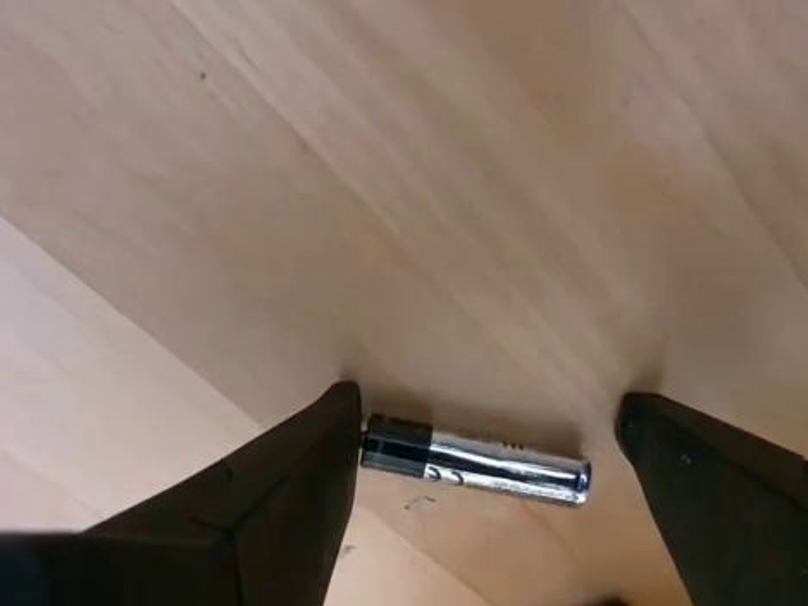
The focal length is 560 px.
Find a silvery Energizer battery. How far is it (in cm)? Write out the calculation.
Pixel: (414, 450)
Endpoints: (365, 439), (590, 487)
Size in the image = sqrt((590 - 365)^2 + (487 - 439)^2) = 230 px
Actual size ≈ 4.3 cm
Depth = focal length * actual size / size in the image = 560 * 4.3 / 230 = 10.5 cm
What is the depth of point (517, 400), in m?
0.10
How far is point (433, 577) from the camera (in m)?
0.12
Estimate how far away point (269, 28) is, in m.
0.07
